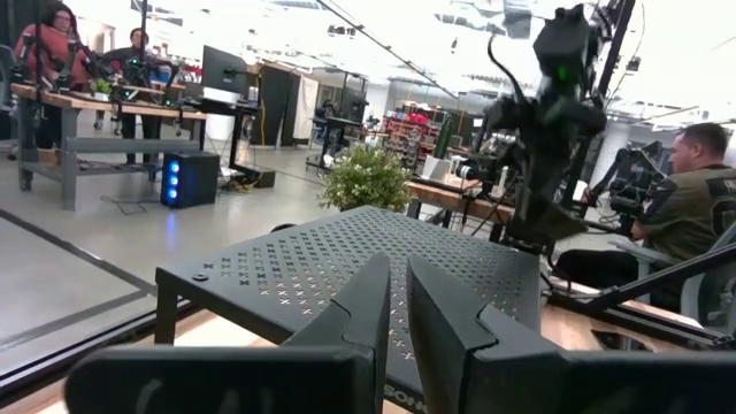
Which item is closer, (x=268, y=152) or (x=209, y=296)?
(x=209, y=296)

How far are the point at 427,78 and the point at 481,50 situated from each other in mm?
754

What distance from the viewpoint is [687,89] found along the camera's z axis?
3.985 meters

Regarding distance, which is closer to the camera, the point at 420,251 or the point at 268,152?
the point at 420,251

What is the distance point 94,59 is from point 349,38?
10.093 feet

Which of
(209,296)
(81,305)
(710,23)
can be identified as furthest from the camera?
(710,23)

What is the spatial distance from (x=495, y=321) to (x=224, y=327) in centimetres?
44.3

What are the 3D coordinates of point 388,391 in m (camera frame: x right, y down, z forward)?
(0.008, 0.088, 0.180)

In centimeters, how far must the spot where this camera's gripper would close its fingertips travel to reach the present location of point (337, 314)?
4.4

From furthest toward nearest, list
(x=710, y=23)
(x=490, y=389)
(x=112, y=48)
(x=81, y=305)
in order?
(x=710, y=23) → (x=112, y=48) → (x=81, y=305) → (x=490, y=389)

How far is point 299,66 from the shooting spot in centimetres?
529.4

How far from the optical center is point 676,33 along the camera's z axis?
153.04 inches

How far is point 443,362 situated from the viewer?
0.074 meters

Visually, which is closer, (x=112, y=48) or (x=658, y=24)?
(x=112, y=48)

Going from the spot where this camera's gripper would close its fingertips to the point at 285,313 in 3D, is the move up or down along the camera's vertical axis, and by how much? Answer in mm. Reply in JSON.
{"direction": "down", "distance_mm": 41}

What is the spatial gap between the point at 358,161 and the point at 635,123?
4.728 m

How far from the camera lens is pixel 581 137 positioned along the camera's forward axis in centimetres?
47.2

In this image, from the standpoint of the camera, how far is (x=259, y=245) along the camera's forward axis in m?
0.307

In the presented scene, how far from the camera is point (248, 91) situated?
4.441 metres

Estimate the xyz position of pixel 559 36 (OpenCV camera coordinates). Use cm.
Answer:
(23.6, -21.8, 46.2)

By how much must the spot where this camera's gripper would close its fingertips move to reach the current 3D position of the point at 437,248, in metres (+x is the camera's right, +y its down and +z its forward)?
(0.060, 0.022, 0.280)

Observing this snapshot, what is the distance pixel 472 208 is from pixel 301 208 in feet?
8.641

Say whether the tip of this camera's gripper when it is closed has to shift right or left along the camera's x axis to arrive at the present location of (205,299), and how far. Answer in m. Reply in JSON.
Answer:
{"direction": "left", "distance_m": 0.110}

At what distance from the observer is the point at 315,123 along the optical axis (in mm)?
5300

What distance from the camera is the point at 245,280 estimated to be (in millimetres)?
244

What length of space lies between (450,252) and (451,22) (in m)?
5.067

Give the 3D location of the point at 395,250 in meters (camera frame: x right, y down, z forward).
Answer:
(0.024, 0.039, 0.365)
